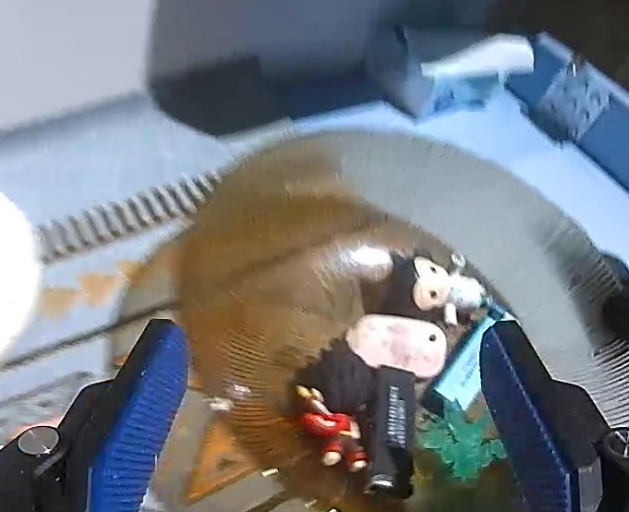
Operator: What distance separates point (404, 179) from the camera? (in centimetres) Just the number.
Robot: 39.3
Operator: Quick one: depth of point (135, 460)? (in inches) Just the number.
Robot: 3.6
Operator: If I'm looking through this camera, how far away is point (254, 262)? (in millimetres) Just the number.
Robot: 343
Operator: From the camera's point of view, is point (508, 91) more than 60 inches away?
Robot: No.
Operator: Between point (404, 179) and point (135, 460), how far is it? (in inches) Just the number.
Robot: 12.9
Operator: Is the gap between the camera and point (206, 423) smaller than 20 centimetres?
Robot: No.
